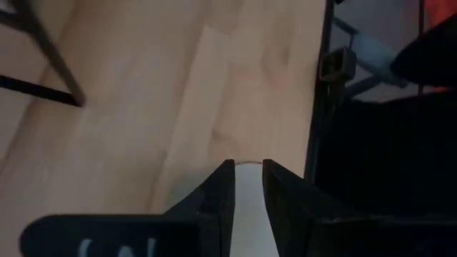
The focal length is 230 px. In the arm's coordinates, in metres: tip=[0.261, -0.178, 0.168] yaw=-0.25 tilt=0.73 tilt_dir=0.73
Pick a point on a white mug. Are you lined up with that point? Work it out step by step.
White mug: at (247, 193)
Spot straight below the gripper: (172, 179)
Offset right in the image ≈ 0.026 m
Offset up in the image ≈ -0.012 m
Image right, in the arm's axes = (cos(yaw), sin(yaw)) = (cos(-0.25), sin(-0.25)) = (0.969, -0.247)
Image up, in the arm's axes = (-sin(yaw), cos(yaw)) = (0.247, 0.969)
Move = offset right * image right + offset up * image up = 0.026 * (0.969, -0.247) + (-0.012) * (0.247, 0.969) = (0.022, -0.018) m
Goal = tip + move = (0.261, -0.178) + (0.022, -0.018) = (0.283, -0.196) m
Distance to move = sqrt(0.022^2 + (-0.018)^2) = 0.028 m
Lined up (within 0.02 m)? 0.028 >= 0.02, so no
